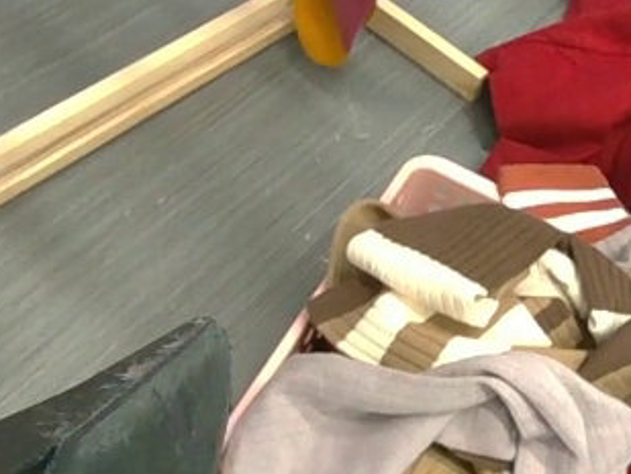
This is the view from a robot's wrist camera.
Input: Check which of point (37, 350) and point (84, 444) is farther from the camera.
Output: point (37, 350)
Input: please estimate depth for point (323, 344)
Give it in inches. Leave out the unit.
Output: 16.7
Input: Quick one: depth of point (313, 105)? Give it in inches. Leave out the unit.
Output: 24.7
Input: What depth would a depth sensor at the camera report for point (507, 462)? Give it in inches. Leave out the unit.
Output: 13.9
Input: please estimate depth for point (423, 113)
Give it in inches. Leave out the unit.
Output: 25.0
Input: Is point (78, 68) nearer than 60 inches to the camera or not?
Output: yes
